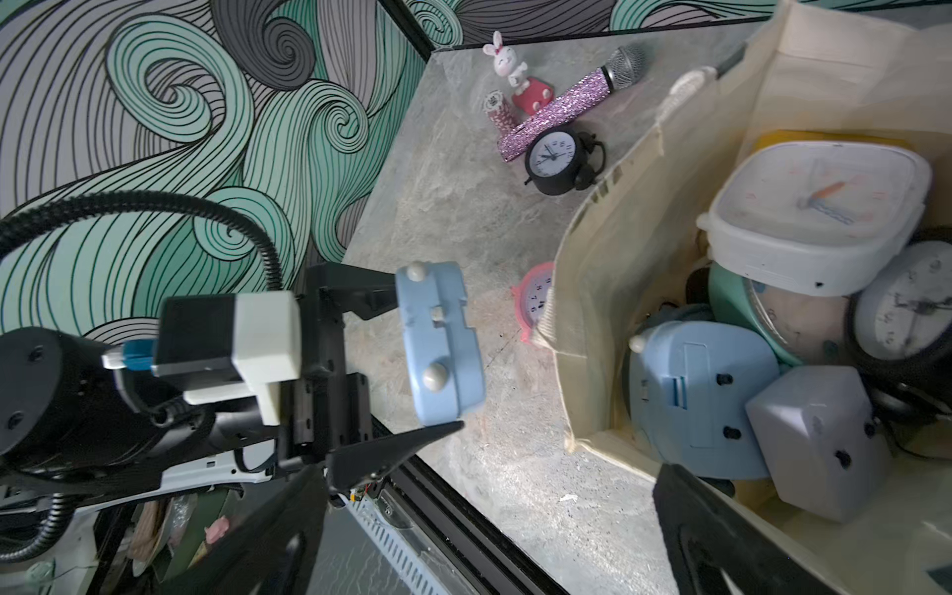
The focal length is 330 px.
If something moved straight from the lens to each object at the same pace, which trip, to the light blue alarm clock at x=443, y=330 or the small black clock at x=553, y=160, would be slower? The small black clock
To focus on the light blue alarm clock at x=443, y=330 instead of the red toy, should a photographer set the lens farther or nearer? Nearer
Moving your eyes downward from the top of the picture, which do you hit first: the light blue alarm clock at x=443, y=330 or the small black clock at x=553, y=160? The small black clock
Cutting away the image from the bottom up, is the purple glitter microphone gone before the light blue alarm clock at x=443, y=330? No
